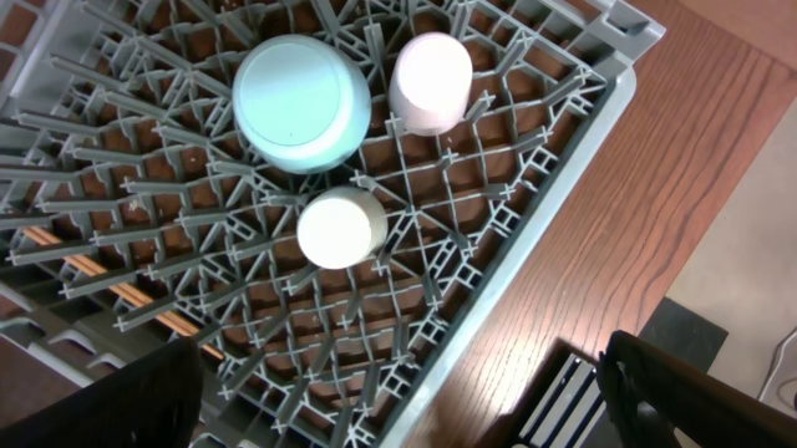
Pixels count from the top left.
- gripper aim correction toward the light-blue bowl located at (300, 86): 7.6 cm to the left, then 3.6 cm up
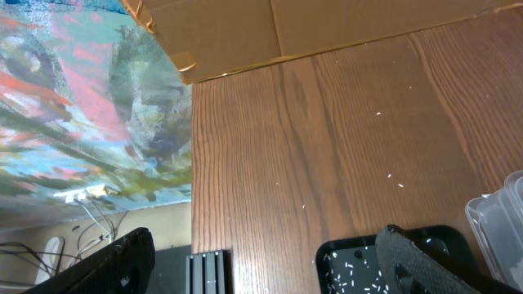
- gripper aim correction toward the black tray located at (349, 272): 12.0 cm to the right, then 24.5 cm down
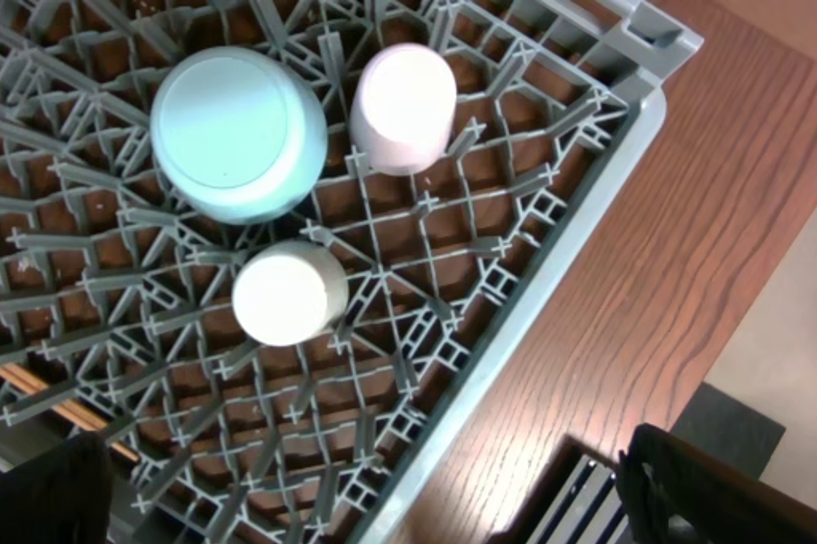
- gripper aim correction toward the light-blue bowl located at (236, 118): 7.6 cm to the left, then 3.2 cm up
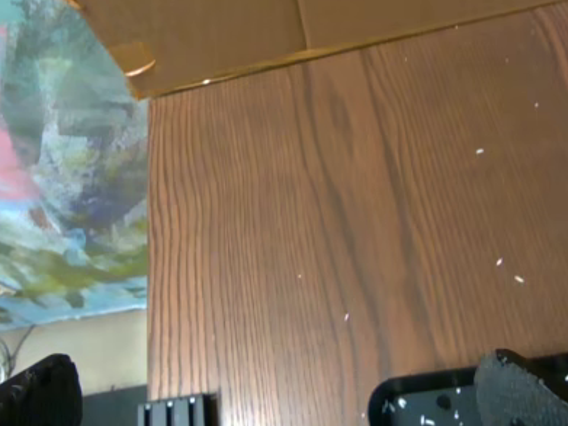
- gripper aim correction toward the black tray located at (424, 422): 11.9 cm to the right, then 24.0 cm down
